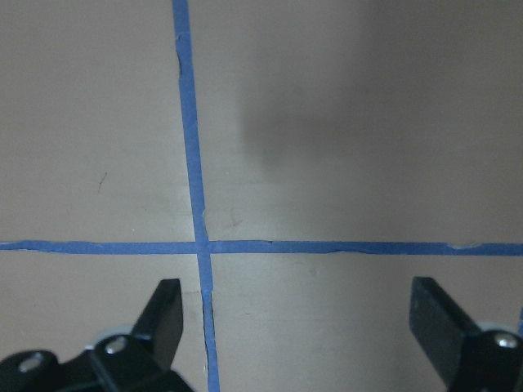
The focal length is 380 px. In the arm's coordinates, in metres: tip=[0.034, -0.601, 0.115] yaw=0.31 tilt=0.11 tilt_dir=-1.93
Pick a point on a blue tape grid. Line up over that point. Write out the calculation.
Blue tape grid: at (202, 247)
Where the gripper would land: (298, 202)
Gap right in the picture ~ -0.071 m
Gap up in the picture ~ -0.036 m
Picture right, in the arm's axes = (cos(yaw), sin(yaw)) = (cos(0.31), sin(0.31)) = (0.952, 0.305)
Picture up, in the arm's axes = (-sin(yaw), cos(yaw)) = (-0.305, 0.952)
Move = gap right * picture right + gap up * picture up = -0.071 * (0.952, 0.305) + (-0.036) * (-0.305, 0.952) = (-0.057, -0.056) m
New position = tip + move = (0.034, -0.601) + (-0.057, -0.056) = (-0.023, -0.657) m
Length of the move = sqrt((-0.057)**2 + (-0.056)**2) = 0.080 m
Lined up before moving (within 0.02 m)? 0.080 >= 0.02, so no
